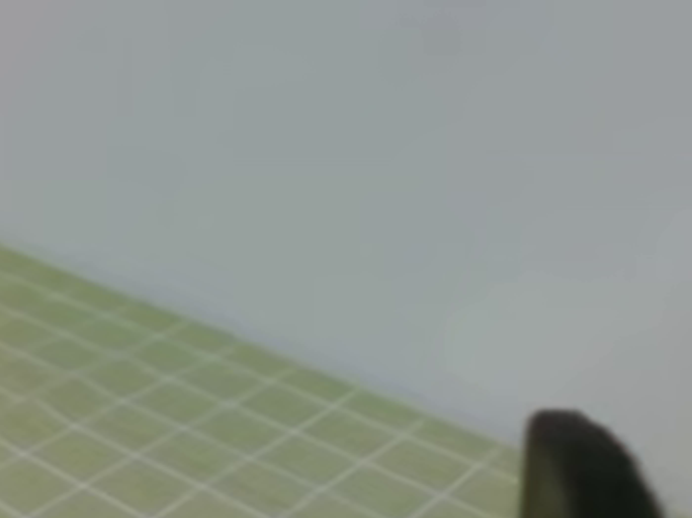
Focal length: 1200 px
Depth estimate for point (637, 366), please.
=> approx. 64.6 cm
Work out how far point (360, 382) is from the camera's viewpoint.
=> approx. 74.5 cm
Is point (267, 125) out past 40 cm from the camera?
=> yes
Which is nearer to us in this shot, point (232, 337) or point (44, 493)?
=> point (44, 493)
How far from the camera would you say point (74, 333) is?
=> approx. 77.7 cm
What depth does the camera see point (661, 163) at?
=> approx. 60.7 cm
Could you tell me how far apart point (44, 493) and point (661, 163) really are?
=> approx. 34.6 cm
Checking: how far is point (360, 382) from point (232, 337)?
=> approx. 9.8 cm
